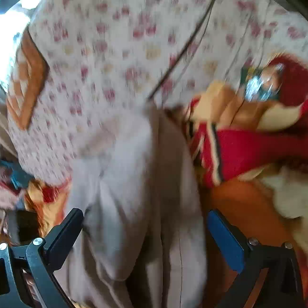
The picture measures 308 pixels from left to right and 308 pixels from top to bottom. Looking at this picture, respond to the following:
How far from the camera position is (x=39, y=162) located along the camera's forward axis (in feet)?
1.959

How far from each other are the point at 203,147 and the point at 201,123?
0.121ft

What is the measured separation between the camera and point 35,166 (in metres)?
0.638

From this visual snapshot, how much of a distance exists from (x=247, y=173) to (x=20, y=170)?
56.49 inches

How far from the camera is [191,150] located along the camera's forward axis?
7.36 inches

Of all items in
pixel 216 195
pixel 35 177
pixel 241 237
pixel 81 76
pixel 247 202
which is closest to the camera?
pixel 241 237

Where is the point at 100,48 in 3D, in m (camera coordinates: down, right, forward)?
(-0.233, -0.108, 0.242)

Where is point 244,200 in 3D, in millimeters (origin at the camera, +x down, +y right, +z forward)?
(40, 83, 110)

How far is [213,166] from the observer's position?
145 millimetres

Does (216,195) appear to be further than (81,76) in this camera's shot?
No

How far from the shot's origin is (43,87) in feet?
1.056

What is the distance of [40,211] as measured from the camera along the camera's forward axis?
1.854 feet

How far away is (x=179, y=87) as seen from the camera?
0.229 m

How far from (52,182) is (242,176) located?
78.0 centimetres

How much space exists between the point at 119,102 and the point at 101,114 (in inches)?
2.24

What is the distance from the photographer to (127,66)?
9.35 inches

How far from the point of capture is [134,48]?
218 mm

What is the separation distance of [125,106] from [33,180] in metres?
0.813

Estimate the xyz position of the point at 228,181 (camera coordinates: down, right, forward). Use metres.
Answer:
(0.025, 0.075, 0.131)

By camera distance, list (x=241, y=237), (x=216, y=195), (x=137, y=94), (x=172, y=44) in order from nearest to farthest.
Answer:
(x=241, y=237) → (x=216, y=195) → (x=172, y=44) → (x=137, y=94)

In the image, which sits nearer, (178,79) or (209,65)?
(209,65)

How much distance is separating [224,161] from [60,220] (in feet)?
1.682
